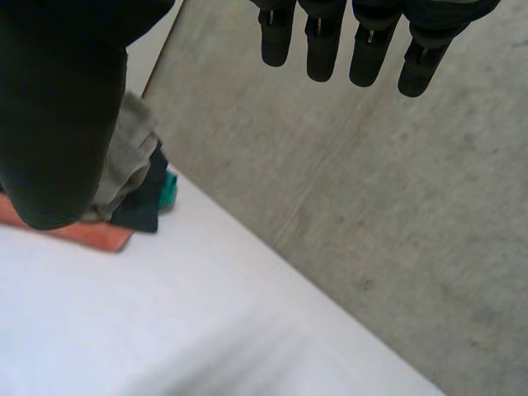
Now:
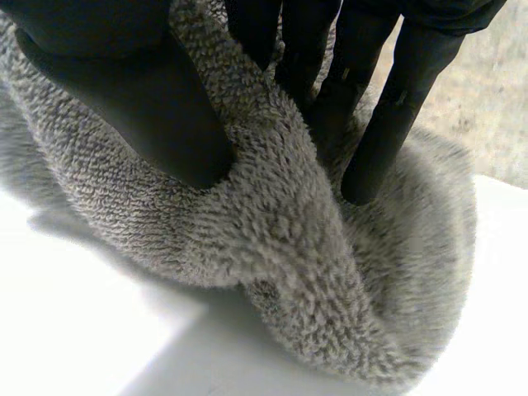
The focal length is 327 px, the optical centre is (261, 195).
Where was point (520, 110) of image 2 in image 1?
[407, 288]
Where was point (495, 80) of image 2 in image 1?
[394, 257]
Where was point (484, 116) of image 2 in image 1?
[381, 283]
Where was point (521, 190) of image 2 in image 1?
[396, 356]
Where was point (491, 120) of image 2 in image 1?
[386, 287]
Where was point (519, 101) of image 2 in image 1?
[408, 280]
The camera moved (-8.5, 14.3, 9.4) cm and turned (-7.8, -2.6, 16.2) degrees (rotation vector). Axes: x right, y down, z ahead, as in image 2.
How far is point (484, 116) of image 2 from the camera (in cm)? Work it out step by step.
Same point in image 1: (381, 283)
Lens distortion: small
With the camera's turn undone = (381, 283) rotated by (7.8, 2.6, -16.2) degrees = (409, 200)
Disparity in y = 200 - 116 = 84 px
Pixels from centre = 200 - 195 = 5 px
Depth = (focal length * move down - pixels from centre * move ahead) / disparity = (327 * 14.3 - 5 * 9.4) / 84 = (4676.1 - 47) / 84 = 4629.1 / 84 = 55.1 cm
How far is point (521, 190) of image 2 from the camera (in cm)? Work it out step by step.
Same point in image 1: (396, 356)
Lens distortion: small
With the camera's turn undone = (396, 356) rotated by (7.8, 2.6, -16.2) degrees = (439, 263)
Disparity in x = 439 - 521 = -82 px
Pixels from centre = 439 - 261 = 178 px
Depth = (focal length * move right - pixels from centre * move ahead) / disparity = (327 * (-8.5) - 178 * 9.4) / (-82) = (-2779.5 - 1673.2) / (-82) = -4452.7 / (-82) = 54.3 cm
